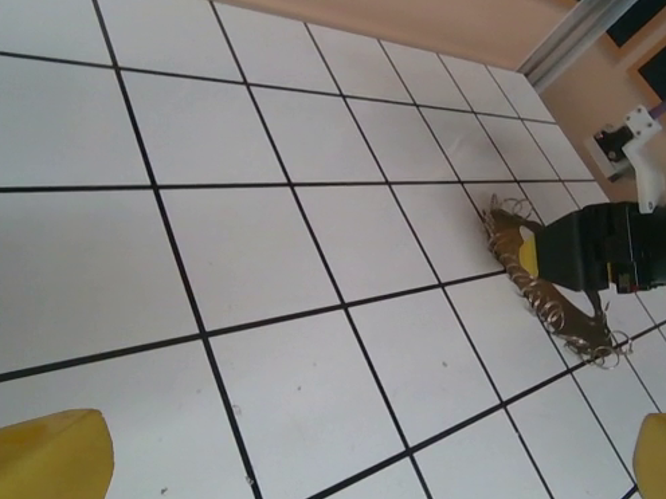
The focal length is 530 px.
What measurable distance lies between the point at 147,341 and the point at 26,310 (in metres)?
0.06

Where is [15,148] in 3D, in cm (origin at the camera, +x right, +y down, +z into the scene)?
(-17.4, -5.6, 29.9)

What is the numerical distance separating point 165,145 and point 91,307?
4.98 inches

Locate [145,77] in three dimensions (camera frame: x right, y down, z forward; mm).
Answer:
(-131, -121, 378)

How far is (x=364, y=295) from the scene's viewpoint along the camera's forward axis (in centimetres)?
37.1

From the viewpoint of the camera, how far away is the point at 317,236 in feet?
1.24

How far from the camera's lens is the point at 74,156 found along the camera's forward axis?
315 millimetres

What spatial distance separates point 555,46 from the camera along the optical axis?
0.77 m

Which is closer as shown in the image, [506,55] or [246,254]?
[246,254]

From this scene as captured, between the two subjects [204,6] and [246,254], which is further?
[204,6]

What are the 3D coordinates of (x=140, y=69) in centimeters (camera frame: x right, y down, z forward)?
(-13.5, -12.7, 37.9)

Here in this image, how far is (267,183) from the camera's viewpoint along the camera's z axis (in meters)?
0.38

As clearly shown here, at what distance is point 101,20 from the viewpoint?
384mm

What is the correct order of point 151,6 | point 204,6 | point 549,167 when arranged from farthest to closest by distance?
1. point 549,167
2. point 204,6
3. point 151,6

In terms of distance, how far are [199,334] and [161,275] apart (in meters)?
0.04

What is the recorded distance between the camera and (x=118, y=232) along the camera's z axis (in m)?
0.30

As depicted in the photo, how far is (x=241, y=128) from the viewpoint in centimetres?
39.8

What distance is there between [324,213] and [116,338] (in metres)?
0.17

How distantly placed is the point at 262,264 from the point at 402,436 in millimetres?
137

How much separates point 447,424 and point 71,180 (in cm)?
27.4

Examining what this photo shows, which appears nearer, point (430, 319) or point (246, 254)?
point (246, 254)

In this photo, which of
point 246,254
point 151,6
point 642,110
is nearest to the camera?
point 246,254

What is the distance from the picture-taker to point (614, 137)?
38.1cm
